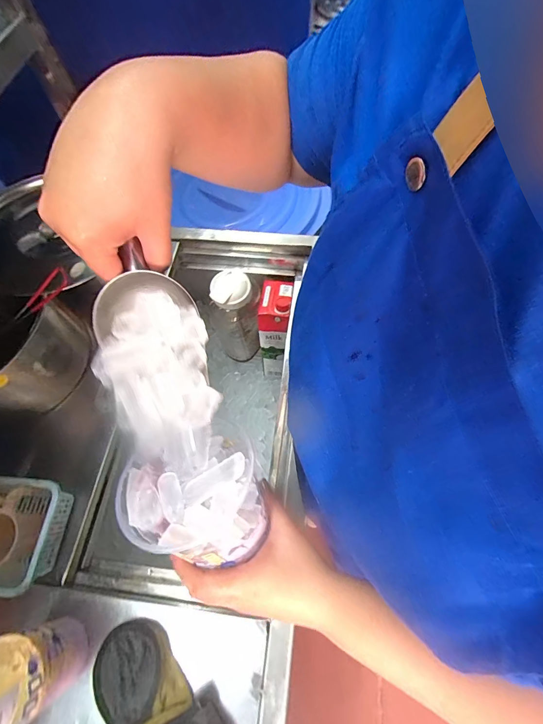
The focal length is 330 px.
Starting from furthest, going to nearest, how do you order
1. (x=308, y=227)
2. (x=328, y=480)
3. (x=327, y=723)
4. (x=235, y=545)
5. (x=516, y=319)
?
(x=327, y=723)
(x=308, y=227)
(x=235, y=545)
(x=328, y=480)
(x=516, y=319)

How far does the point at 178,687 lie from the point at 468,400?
421 mm

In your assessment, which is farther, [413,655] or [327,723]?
[327,723]

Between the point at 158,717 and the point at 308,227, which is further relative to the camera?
the point at 308,227

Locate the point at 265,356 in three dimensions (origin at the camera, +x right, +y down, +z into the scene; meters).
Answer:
(-0.011, -0.011, 0.691)

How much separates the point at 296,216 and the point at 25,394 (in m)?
0.681

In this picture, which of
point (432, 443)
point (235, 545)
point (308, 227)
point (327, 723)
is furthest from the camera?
point (327, 723)

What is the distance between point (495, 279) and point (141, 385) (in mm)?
224

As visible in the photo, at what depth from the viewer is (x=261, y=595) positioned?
0.892ft

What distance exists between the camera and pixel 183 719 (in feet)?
1.034

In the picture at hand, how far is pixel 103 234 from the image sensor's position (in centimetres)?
20.9

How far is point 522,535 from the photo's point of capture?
0.413ft

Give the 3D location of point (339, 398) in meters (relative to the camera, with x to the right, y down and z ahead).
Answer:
(0.045, 0.024, 0.217)

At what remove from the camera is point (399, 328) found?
17.4cm

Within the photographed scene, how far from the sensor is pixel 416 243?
0.535ft

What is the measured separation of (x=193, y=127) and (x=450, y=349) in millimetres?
207

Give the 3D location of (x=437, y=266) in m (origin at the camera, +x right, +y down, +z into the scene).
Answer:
(0.079, -0.045, 0.154)

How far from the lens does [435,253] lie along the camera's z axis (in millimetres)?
154

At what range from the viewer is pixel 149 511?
27.2 centimetres

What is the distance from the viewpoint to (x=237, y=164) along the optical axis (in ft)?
0.884

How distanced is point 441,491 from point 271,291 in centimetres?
51.7

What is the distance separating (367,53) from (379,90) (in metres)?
0.026
